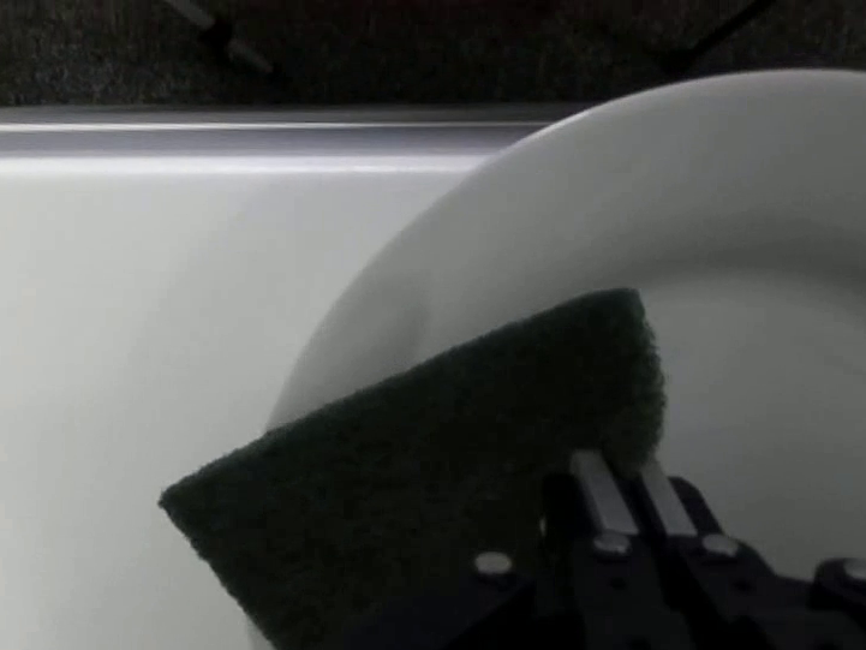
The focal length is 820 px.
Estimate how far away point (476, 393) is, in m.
0.167
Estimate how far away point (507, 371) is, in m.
0.167
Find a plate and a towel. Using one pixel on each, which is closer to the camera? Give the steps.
Plate: at (848, 409), depth ~ 20.3 cm
Towel: at (414, 470), depth ~ 16.9 cm
Depths: 16.9 < 20.3
Closer to the camera: towel
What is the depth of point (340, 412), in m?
0.164
